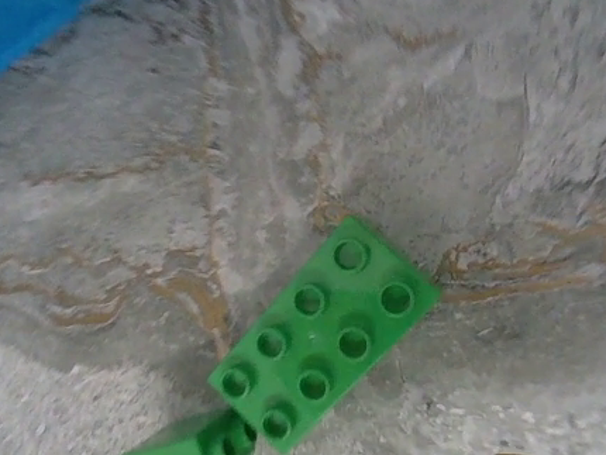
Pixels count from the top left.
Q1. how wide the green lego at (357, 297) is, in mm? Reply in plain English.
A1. 31 mm wide.

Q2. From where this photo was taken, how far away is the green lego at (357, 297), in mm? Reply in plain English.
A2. 144 mm or so.

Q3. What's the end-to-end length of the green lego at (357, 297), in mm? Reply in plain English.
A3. 63 mm or so.

